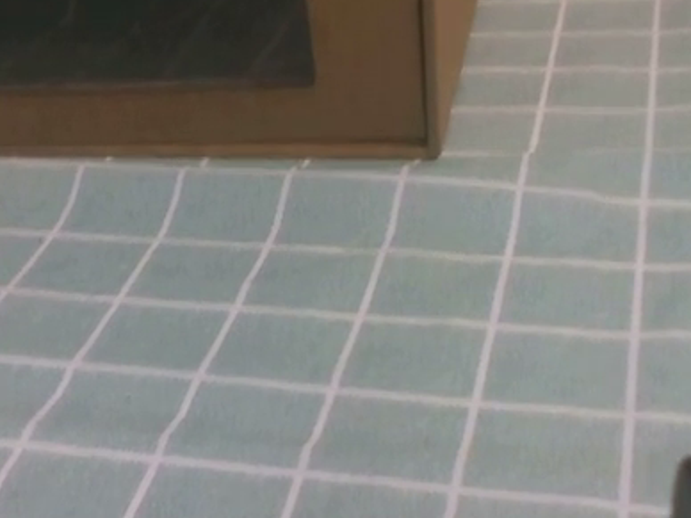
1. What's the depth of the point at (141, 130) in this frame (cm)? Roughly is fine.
50 centimetres
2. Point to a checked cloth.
(225, 388)
